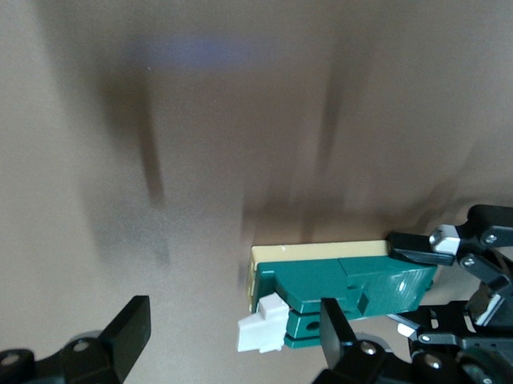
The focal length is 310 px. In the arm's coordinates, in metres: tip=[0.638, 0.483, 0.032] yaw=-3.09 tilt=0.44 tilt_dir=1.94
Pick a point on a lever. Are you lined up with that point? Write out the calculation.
Lever: pixel (263, 324)
Going straight down, the gripper lands at: (231, 257)
Gap right in the picture ≈ 0.013 m
Gap up in the picture ≈ -0.010 m
Picture right, in the arm's axes = (cos(yaw), sin(yaw)) = (cos(-3.09), sin(-3.09)) = (-0.999, -0.052)
Picture up, in the arm's axes = (-sin(yaw), cos(yaw)) = (0.052, -0.999)
Move = gap right × picture right + gap up × picture up = 0.013 × (-0.999, -0.052) + (-0.010) × (0.052, -0.999) = (-0.014, 0.009) m
Target = tip + move = (0.638, 0.483) + (-0.014, 0.009) = (0.624, 0.492) m
Distance to move = √((-0.014)² + 0.009²) = 0.017 m
Lined up (within 0.02 m)? 0.017 < 0.02, so yes
